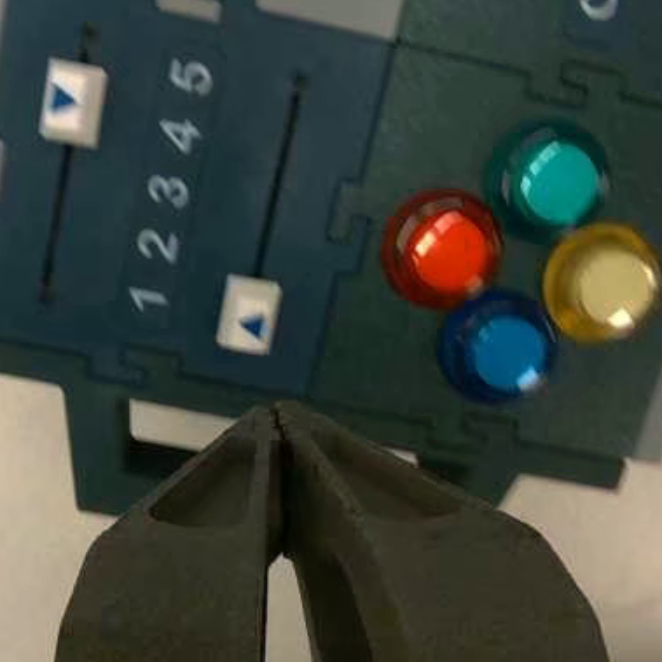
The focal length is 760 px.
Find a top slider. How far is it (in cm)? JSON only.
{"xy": [65, 102], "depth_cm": 18.1}
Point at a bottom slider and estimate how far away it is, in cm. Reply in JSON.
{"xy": [250, 313], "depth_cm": 19.5}
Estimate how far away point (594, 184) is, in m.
0.20
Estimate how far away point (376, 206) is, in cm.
20.3
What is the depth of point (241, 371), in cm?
21.1
